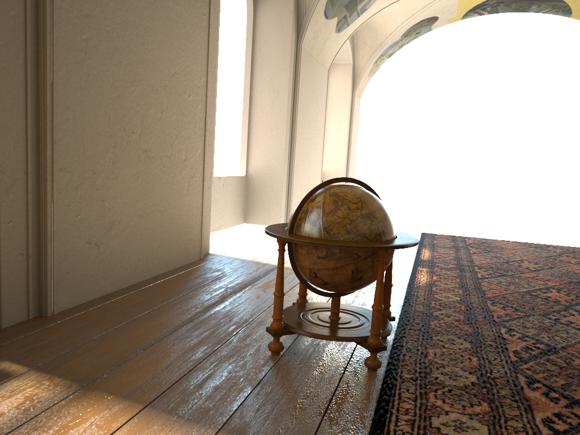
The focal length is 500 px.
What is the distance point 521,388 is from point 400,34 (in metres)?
16.8

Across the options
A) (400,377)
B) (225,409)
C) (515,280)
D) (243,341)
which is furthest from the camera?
(515,280)

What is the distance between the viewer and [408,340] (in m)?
4.49

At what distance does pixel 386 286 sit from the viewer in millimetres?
4501

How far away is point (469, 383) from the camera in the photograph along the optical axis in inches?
144

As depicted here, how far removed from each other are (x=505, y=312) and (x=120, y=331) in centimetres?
406

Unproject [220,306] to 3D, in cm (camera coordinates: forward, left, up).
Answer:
(525, 73, -82)

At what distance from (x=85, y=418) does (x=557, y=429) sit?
2.82 meters

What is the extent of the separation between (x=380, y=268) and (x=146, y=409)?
1.87 m

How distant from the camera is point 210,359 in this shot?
3.87 metres

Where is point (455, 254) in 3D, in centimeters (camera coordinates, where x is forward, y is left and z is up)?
(927, -306, -49)

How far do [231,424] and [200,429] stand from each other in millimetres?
182

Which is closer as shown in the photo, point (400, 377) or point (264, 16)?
point (400, 377)

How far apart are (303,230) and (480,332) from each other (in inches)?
85.6

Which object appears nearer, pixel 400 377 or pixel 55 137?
pixel 400 377

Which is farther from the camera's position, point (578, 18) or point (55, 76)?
point (578, 18)

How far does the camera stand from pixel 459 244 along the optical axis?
10.5m

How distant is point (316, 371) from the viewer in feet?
12.3

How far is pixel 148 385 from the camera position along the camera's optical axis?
337 cm

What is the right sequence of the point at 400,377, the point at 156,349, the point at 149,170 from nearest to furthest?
1. the point at 400,377
2. the point at 156,349
3. the point at 149,170

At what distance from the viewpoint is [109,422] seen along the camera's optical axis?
114 inches

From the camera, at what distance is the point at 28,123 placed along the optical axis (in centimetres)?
428

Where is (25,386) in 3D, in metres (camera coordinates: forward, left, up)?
(3.26, 1.72, -1.03)
